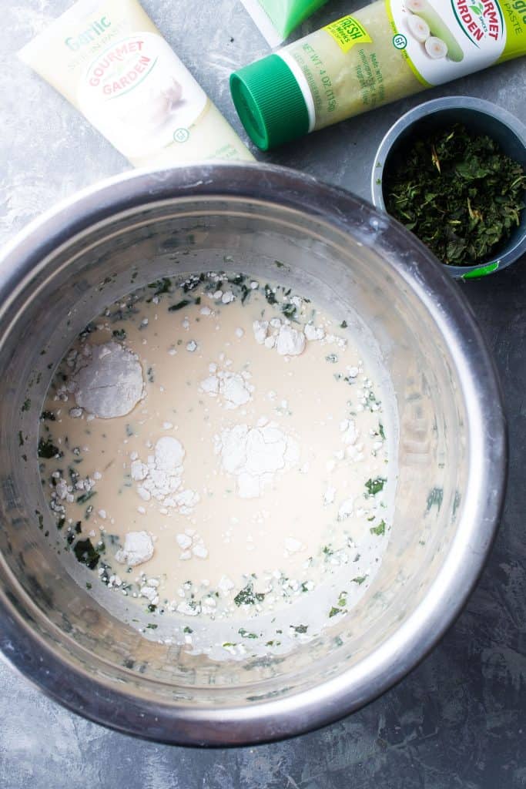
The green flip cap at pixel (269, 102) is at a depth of 0.554 m.
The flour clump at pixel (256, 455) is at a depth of 0.567 m.
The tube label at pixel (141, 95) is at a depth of 0.557 m.
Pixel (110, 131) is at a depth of 0.561 m.
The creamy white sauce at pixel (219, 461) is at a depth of 0.567 m.
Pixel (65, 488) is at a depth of 0.568 m.
